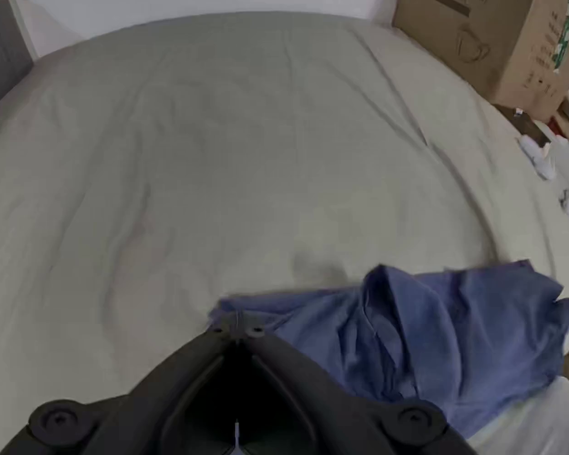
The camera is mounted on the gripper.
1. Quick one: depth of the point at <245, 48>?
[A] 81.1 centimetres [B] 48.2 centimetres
[B]
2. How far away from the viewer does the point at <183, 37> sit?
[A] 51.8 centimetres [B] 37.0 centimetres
[A]
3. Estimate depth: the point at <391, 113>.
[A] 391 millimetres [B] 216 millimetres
[A]
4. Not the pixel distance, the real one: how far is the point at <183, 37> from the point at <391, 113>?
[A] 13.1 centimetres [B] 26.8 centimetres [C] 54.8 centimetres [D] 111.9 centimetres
[C]
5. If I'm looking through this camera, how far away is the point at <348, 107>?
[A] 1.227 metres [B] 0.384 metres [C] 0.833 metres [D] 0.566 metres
[B]
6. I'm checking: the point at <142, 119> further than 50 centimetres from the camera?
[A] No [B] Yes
[A]
